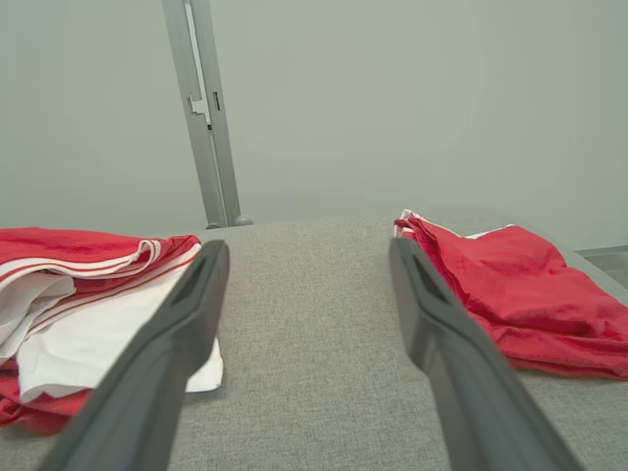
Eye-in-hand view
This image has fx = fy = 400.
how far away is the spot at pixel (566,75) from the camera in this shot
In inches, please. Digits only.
31.2
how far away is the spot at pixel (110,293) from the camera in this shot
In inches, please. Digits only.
11.8
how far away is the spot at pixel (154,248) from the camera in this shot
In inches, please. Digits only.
12.4
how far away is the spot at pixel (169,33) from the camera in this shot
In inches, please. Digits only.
26.9
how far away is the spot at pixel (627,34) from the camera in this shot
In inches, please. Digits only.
30.1
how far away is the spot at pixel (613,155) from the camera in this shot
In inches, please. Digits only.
34.6
